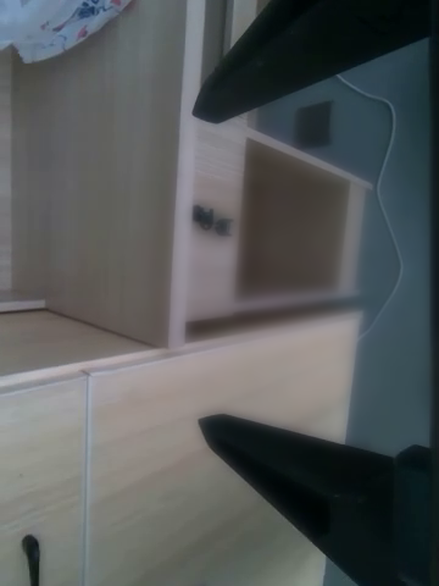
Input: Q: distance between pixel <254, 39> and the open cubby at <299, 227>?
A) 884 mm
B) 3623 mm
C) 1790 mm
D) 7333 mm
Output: A
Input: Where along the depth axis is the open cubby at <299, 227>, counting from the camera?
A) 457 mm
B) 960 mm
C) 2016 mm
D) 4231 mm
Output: B
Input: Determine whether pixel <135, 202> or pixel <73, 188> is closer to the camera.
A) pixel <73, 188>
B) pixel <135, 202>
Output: B
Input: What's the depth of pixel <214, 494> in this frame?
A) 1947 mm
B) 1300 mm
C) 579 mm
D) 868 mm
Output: C
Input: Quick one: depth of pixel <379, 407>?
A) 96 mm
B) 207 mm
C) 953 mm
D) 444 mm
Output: C
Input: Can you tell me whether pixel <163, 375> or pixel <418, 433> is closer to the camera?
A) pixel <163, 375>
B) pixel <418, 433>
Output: A
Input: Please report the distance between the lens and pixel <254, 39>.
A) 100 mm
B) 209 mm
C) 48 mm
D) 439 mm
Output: A
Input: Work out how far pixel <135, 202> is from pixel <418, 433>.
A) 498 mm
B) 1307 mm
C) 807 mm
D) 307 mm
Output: C
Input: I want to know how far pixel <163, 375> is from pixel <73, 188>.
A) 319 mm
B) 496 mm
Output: A
